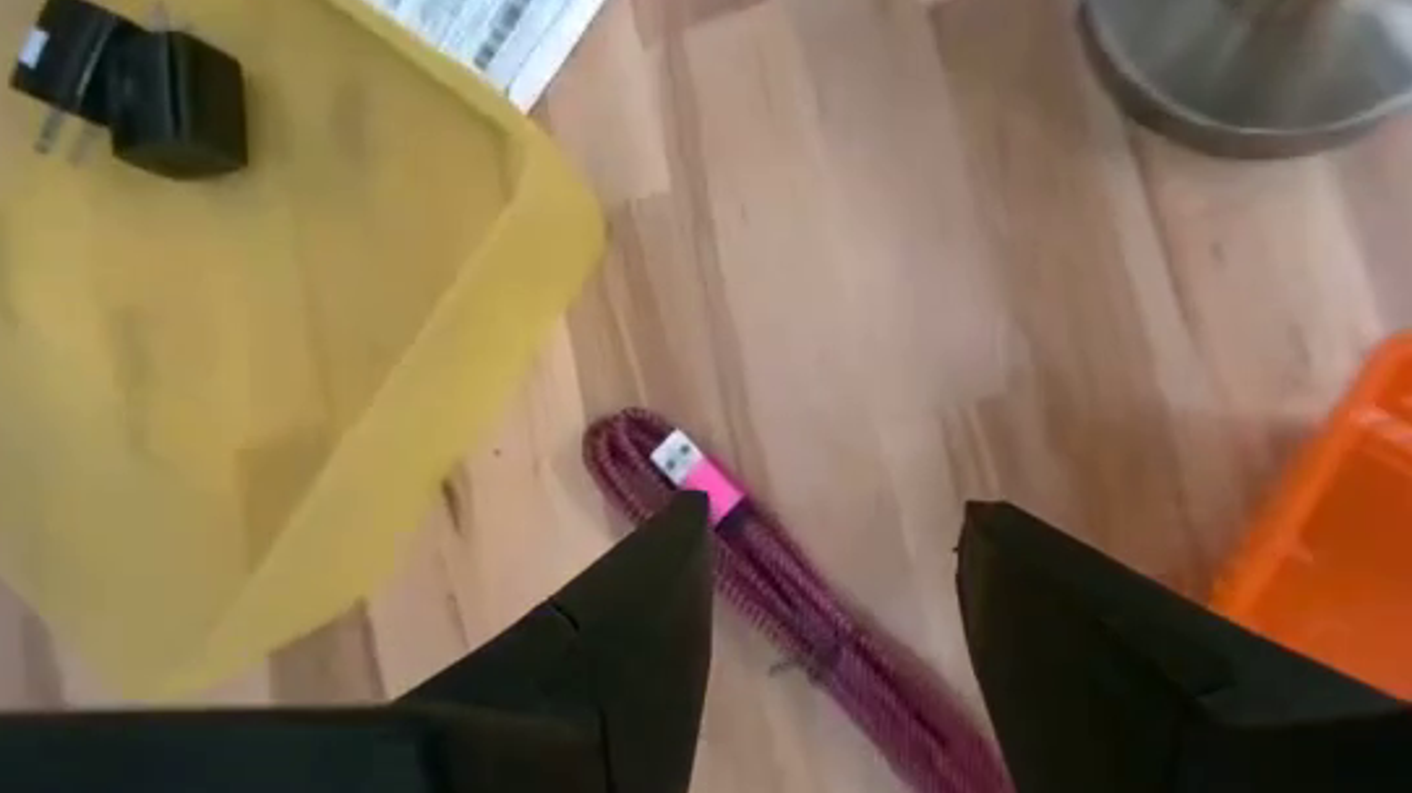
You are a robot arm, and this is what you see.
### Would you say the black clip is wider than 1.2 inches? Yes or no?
Yes.

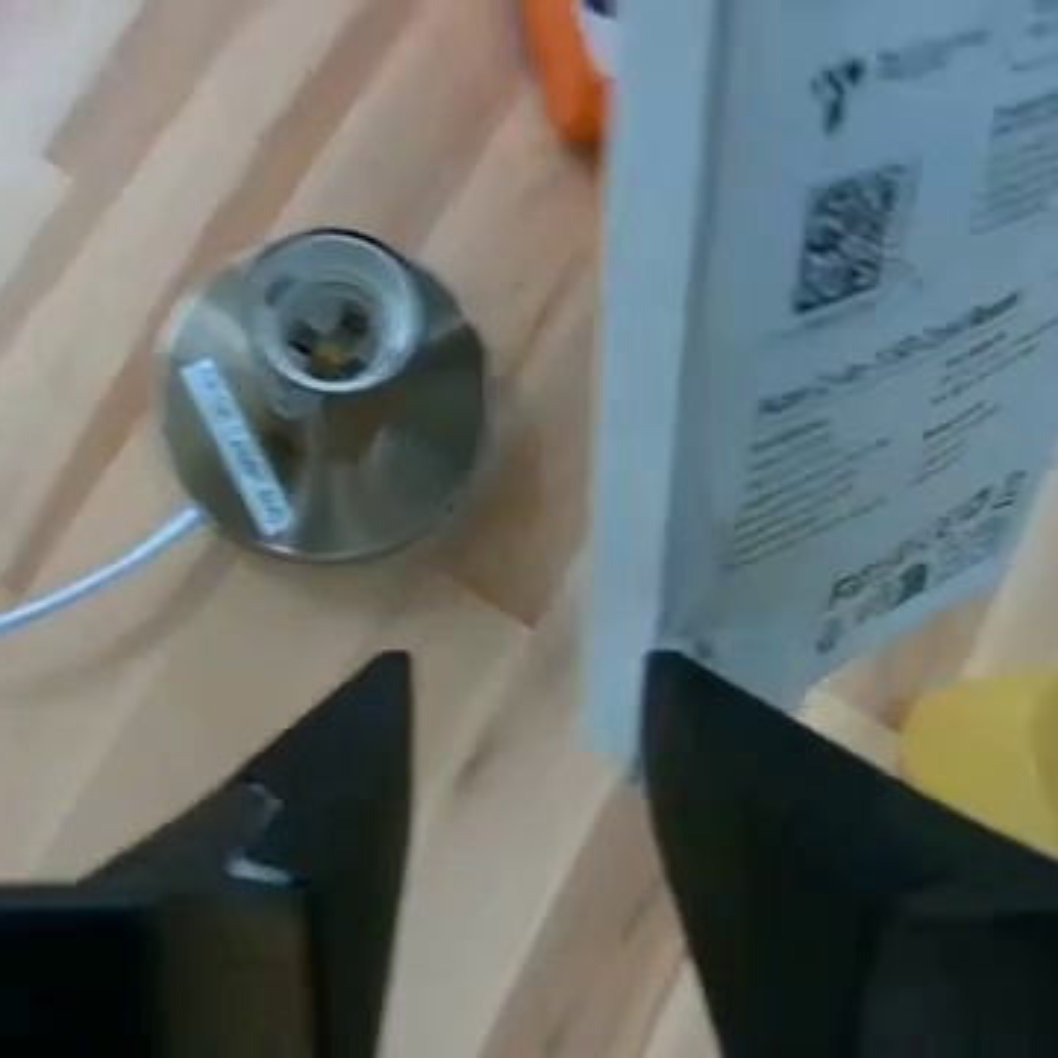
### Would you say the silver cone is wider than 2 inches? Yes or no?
Yes.

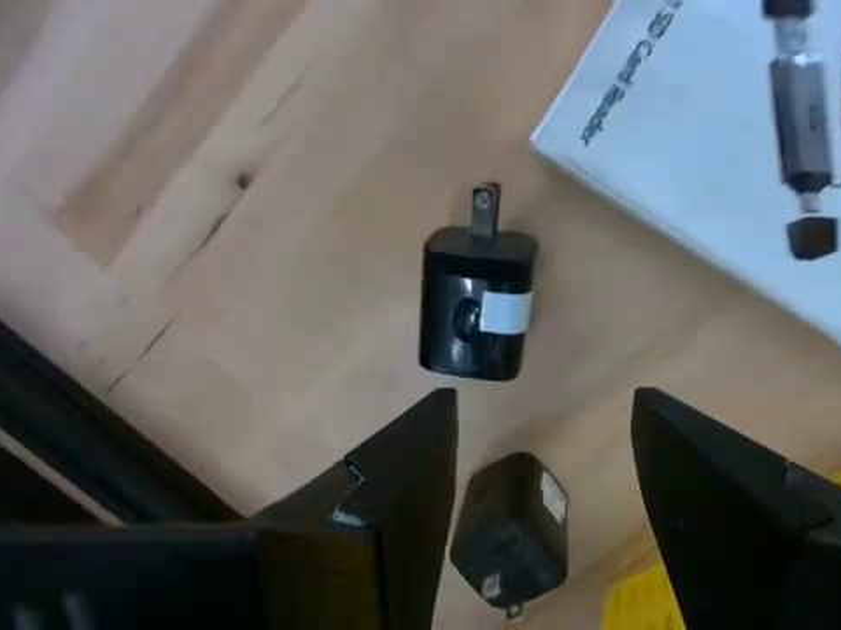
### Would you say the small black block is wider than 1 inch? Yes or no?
Yes.

